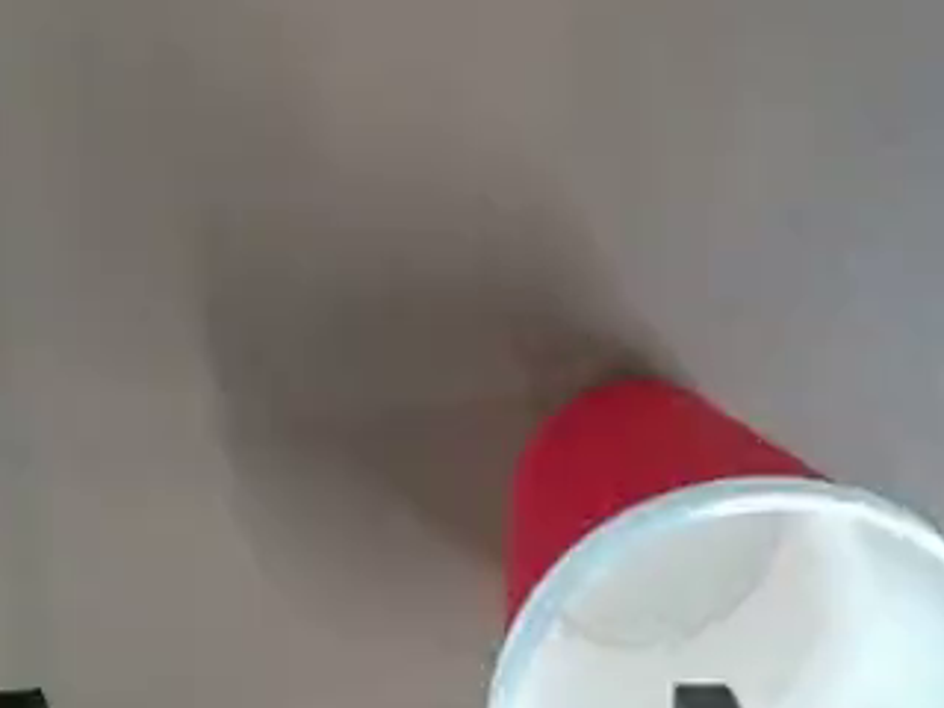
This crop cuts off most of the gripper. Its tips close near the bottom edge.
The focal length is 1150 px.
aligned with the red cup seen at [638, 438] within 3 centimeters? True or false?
false
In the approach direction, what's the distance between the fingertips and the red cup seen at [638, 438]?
That'd be 0.03 meters.
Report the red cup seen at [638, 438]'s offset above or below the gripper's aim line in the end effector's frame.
You'd move 0.03 meters up.
